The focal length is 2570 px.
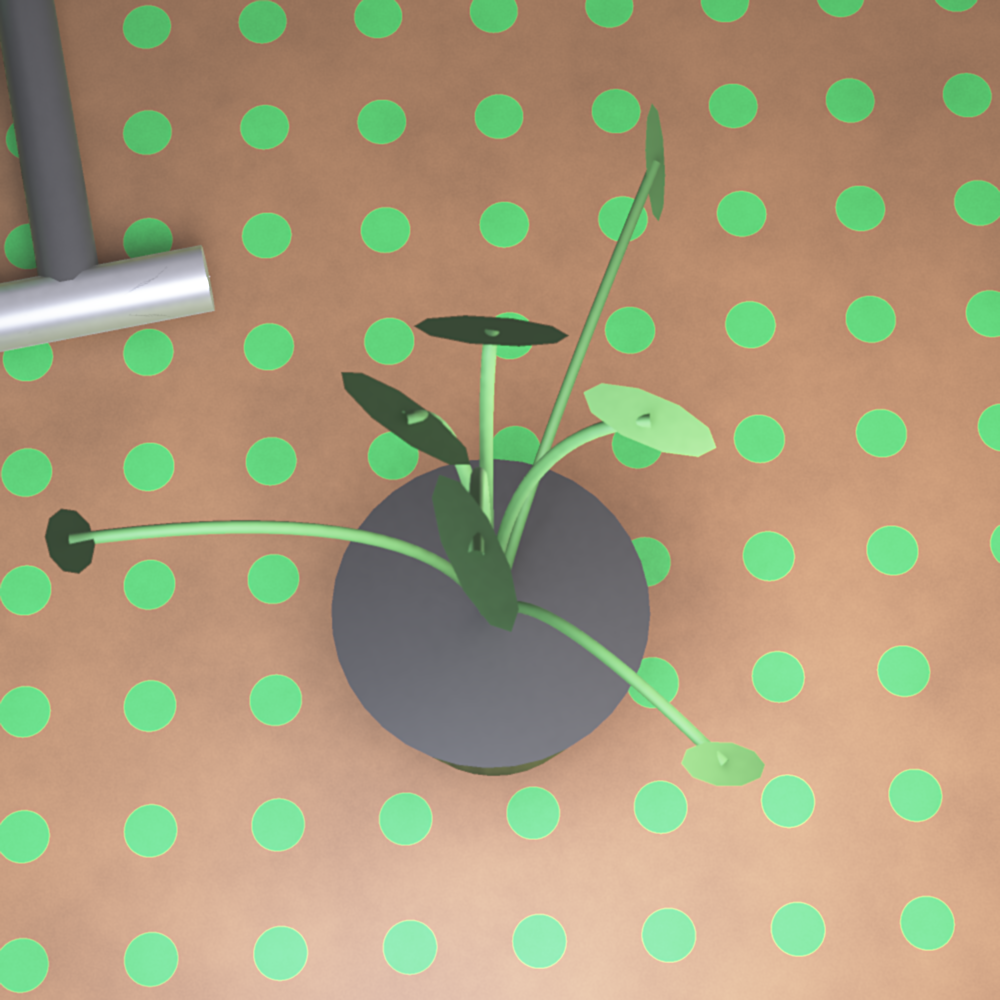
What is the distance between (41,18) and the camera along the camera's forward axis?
41.89 inches

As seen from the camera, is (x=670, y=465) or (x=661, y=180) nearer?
(x=661, y=180)

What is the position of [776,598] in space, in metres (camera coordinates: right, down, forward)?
(0.109, 0.039, 1.011)

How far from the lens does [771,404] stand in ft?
3.40

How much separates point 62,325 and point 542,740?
0.914 feet

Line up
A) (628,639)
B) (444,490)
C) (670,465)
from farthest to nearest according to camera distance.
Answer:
1. (670,465)
2. (628,639)
3. (444,490)

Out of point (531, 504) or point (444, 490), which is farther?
point (531, 504)

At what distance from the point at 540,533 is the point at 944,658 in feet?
0.62

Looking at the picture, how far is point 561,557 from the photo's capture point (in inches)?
35.89

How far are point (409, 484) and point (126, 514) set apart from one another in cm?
15.7

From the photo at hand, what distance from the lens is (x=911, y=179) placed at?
106.4 centimetres

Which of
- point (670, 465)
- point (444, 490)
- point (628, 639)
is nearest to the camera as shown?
point (444, 490)

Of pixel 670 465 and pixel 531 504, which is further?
pixel 670 465

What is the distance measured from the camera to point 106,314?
3.370 feet

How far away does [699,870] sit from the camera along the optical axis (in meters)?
0.98

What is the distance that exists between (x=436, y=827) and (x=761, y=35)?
363 mm

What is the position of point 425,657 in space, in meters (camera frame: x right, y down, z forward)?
(-0.026, 0.055, 0.901)

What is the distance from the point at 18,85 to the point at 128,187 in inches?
2.38

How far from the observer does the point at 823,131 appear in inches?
42.15

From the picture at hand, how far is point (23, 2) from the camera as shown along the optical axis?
1.06m

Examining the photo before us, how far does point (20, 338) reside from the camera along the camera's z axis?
1.03 m

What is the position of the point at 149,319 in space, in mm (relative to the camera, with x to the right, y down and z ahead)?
(-141, -73, 1034)

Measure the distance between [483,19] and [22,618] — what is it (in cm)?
31.8
